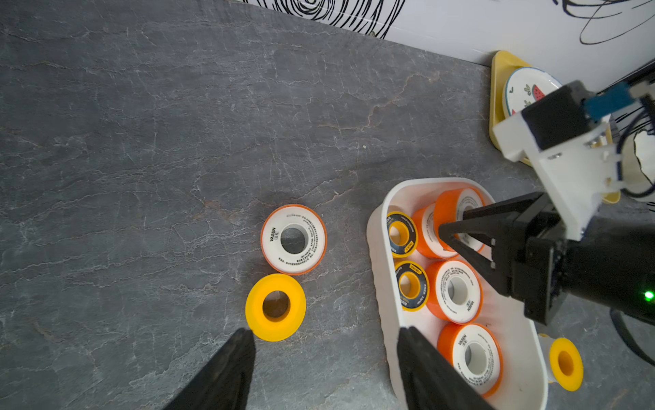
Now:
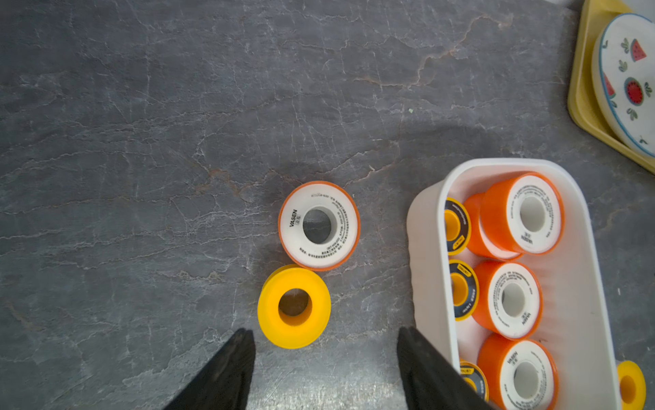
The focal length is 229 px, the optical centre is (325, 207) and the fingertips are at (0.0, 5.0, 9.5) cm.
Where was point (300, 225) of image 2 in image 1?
[278, 240]
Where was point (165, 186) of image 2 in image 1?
[168, 216]
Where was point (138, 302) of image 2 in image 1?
[144, 313]
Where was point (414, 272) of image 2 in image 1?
[375, 274]
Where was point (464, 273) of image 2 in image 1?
[415, 272]
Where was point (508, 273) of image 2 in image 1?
[451, 269]
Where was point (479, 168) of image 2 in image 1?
[417, 186]
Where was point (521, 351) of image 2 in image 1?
[469, 334]
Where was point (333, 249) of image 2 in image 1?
[306, 257]
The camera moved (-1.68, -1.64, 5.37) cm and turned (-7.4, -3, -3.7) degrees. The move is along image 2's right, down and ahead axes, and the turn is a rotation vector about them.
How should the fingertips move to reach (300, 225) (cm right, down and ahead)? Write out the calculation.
Same point in image 1: (278, 240)
Lens distortion: small, but non-square pixels can throw off triangulation
Estimated depth ≈ 19.1 cm
Right of the camera = (x - centre x) * depth / focal length = (300 - 325) * 19.1 / 229 = -2.1 cm
Down from the camera = (y - centre y) * depth / focal length = (225 - 207) * 19.1 / 229 = 1.5 cm
From the fingertips = (right, down, depth) - fingertips = (-2.1, 1.5, 19.1) - (0.0, 5.0, 9.5) = (-2.1, -3.5, 9.6) cm
Would closing now pinch that exact spot? no
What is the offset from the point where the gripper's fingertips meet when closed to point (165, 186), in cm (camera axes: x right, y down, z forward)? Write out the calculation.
Same point in image 1: (168, 216)
Lens distortion: small
Without the rotation = (168, 216) rotated by (7.4, 3, 3.7) degrees = (185, 177)
Shift in x = 185 - 165 = 20 px
Pixels from centre = 185 - 325 = -140 px
Depth = (focal length * move right - pixels from centre * move ahead) / shift = (229 * (-1.68) - (-140) * 5.37) / 20 = (-384.72 - (-751.8)) / 20 = 367.08 / 20 = 18.4 cm
Right of the camera = (x - centre x) * depth / focal length = (165 - 325) * 18.4 / 229 = -12.9 cm
Down from the camera = (y - centre y) * depth / focal length = (186 - 207) * 18.4 / 229 = -1.7 cm
From the fingertips = (right, down, depth) - fingertips = (-12.9, -1.7, 18.4) - (0.0, 5.0, 9.5) = (-12.9, -6.7, 8.9) cm
Would closing now pinch that exact spot? no
